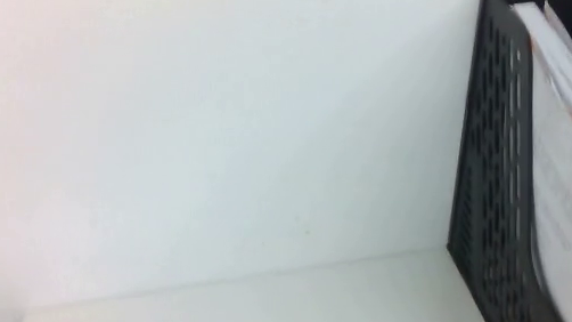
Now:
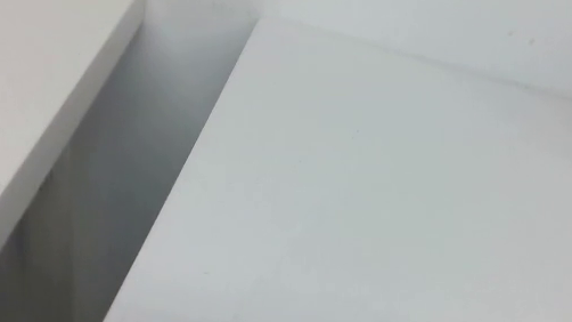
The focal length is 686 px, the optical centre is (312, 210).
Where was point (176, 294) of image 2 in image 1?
out of view
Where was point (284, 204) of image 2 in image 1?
out of view
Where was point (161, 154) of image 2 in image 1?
out of view
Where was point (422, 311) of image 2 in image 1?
out of view
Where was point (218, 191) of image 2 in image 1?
out of view
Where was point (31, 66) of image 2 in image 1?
out of view
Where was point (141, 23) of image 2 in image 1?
out of view
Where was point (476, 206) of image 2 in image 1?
out of view
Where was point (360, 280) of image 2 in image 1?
out of view
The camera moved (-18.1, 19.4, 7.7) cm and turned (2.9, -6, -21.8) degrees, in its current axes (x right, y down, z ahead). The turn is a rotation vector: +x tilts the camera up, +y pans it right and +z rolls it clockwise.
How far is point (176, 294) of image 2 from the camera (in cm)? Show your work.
In image 1: out of view, so can't triangulate
Depth: about 30.7 cm
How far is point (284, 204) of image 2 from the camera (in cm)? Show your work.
In image 1: out of view, so can't triangulate
Depth: about 37.5 cm
